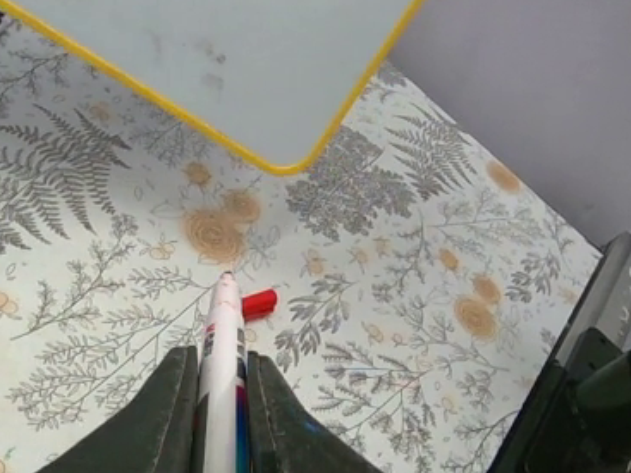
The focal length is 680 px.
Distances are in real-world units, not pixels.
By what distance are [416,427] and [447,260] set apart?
173mm

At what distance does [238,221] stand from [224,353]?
0.34 metres

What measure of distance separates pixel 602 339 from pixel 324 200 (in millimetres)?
271

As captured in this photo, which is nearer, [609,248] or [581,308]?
[581,308]

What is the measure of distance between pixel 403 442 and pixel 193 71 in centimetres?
25.6

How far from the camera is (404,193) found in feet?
1.96

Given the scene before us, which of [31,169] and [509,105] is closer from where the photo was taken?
[31,169]

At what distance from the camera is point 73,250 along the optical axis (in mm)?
382

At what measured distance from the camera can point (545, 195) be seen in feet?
2.55

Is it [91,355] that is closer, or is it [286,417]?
[286,417]

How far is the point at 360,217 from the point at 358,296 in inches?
3.25

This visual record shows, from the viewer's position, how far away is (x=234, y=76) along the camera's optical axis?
1.271 feet

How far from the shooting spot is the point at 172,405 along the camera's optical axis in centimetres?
10.3

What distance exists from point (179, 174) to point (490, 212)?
0.32 metres

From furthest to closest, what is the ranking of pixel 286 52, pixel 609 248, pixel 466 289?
pixel 609 248 > pixel 466 289 > pixel 286 52

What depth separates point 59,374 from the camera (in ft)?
1.08

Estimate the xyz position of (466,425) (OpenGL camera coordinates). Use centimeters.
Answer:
(10.1, -12.7, -45.9)

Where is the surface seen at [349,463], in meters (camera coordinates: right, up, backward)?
(0.004, -0.029, -0.085)

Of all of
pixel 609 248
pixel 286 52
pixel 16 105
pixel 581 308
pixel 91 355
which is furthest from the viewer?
pixel 609 248

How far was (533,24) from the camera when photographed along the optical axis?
0.71m

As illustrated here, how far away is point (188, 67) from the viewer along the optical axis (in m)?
0.38

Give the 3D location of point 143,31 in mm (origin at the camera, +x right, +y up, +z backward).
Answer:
(-92, 109, -358)

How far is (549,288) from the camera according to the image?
0.62 metres
